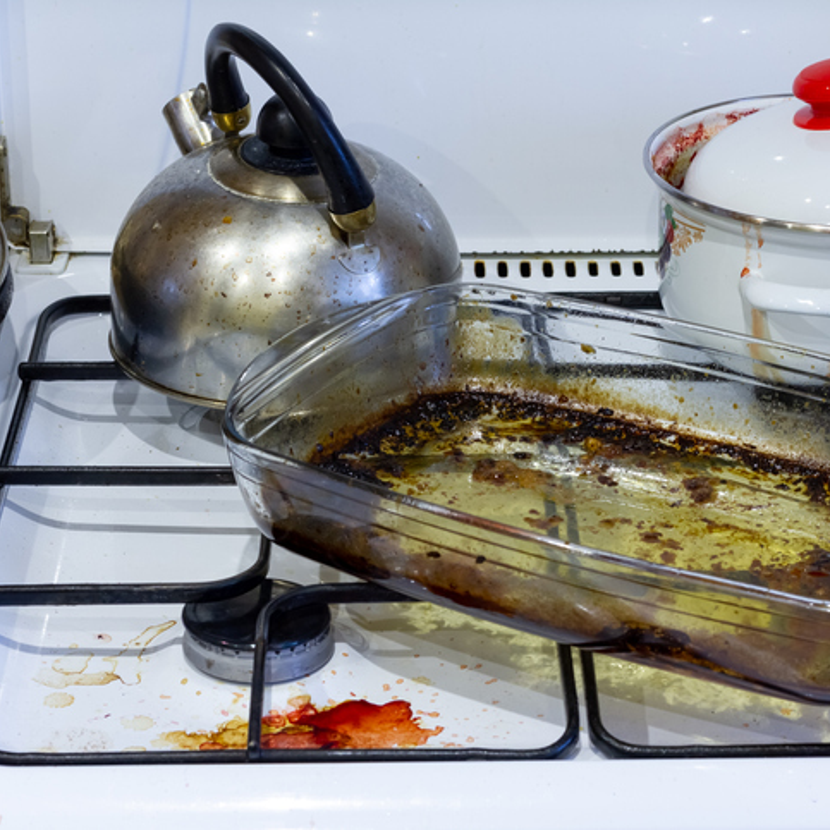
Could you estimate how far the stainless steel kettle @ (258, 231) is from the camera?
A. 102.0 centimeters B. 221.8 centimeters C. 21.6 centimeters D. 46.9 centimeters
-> A
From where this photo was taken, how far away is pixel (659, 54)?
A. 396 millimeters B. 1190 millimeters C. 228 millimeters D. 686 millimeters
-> B
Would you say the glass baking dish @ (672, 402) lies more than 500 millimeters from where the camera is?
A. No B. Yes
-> B
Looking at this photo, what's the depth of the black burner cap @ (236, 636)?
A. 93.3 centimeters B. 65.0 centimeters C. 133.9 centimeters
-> A
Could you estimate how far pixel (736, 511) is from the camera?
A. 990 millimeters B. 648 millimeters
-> A
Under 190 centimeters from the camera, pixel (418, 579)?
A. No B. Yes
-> B
